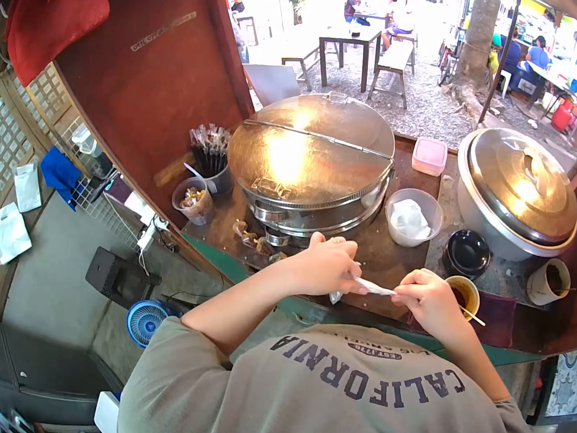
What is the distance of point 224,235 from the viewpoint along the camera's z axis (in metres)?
0.715

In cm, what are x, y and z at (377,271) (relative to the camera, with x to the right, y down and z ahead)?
(21.1, 13.2, 57.4)

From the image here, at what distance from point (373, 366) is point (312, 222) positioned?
1.378 ft

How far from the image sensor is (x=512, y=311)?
17.00 inches

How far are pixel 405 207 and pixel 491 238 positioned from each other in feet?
0.819

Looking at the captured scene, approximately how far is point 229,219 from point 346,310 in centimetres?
41.5

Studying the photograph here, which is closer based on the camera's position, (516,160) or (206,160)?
(516,160)

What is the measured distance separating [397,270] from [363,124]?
0.371 meters

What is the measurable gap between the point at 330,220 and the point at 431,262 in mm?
281

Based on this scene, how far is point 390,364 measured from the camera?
0.237 m

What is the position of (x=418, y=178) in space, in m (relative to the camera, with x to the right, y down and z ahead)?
(0.410, -0.125, 0.731)

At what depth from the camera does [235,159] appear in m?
0.578

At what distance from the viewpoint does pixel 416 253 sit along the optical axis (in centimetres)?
59.2

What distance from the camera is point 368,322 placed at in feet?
1.883

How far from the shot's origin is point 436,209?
0.572m

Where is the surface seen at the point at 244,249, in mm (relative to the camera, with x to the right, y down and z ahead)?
(-118, 88, 676)

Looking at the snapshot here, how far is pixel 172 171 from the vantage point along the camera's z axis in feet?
2.216

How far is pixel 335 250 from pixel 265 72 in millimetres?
654

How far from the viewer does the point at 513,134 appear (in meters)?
0.511

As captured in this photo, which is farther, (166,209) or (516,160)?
(166,209)
